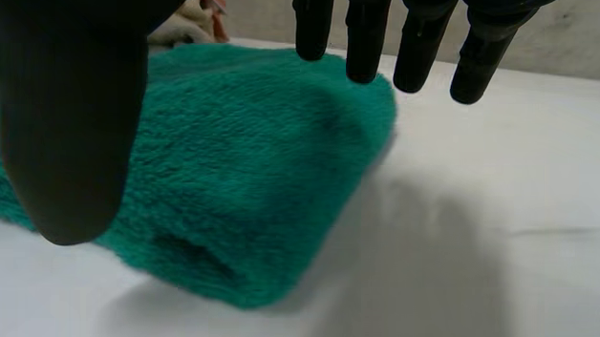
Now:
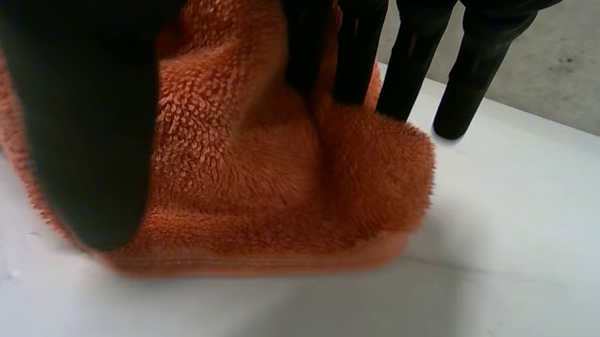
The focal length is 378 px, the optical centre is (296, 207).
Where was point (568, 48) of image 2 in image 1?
[562, 5]
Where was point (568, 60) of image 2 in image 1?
[564, 16]
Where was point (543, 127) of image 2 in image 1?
[556, 84]
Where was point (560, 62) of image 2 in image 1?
[556, 20]
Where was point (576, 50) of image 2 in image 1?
[569, 5]
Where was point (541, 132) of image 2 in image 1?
[558, 90]
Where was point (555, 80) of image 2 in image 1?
[554, 37]
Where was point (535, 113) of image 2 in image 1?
[540, 71]
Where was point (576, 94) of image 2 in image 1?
[577, 46]
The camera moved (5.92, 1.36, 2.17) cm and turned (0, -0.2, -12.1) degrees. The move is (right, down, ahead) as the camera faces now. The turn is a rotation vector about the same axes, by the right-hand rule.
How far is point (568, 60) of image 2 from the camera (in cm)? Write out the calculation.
In image 1: (564, 16)
Lens distortion: small
Without the rotation = (564, 16) rotated by (0, 0.2, 12.1) degrees = (600, 76)
Parallax in x = 600 - 568 = 32 px
Pixels from centre = 600 - 296 = 304 px
Depth = (focal length * move right - pixels from centre * move ahead) / parallax = (378 * 5.92 - 304 * 2.17) / 32 = (2237.76 - 659.68) / 32 = 1578.08 / 32 = 49.3 cm
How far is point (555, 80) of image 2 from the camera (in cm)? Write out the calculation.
In image 1: (554, 37)
Lens distortion: small
Without the rotation = (554, 37) rotated by (0, 0.2, 12.1) degrees = (586, 95)
Parallax in x = 586 - 555 = 31 px
Pixels from centre = 586 - 296 = 290 px
Depth = (focal length * move right - pixels from centre * move ahead) / parallax = (378 * 5.92 - 290 * 2.17) / 31 = (2237.76 - 629.3) / 31 = 1608.46 / 31 = 51.9 cm
